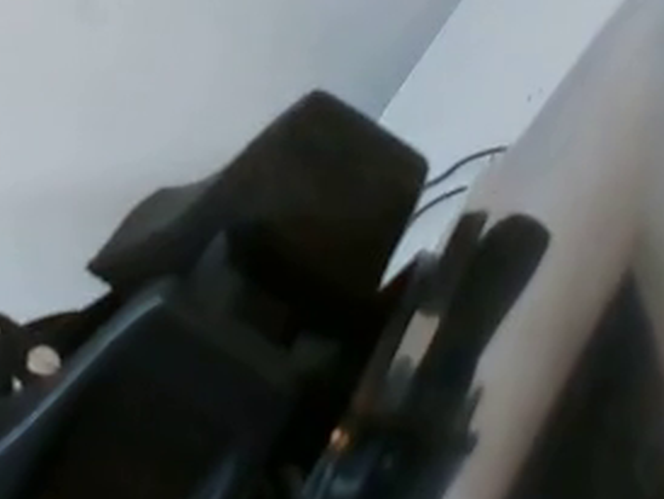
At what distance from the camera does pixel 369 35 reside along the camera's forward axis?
125.7cm

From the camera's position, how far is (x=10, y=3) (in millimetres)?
1152

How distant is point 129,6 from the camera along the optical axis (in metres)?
1.182

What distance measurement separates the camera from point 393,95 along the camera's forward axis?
1.296 metres

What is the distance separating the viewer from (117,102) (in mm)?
1218

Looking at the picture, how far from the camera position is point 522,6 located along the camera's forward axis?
3.949 ft

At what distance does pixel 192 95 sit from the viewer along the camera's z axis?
4.051 ft

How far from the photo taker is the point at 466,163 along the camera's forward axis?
1.086m

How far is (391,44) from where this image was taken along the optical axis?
4.163 feet

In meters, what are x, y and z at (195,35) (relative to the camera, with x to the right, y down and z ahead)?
(-0.113, -0.178, 1.208)

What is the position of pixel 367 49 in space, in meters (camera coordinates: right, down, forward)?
(0.029, -0.171, 1.265)
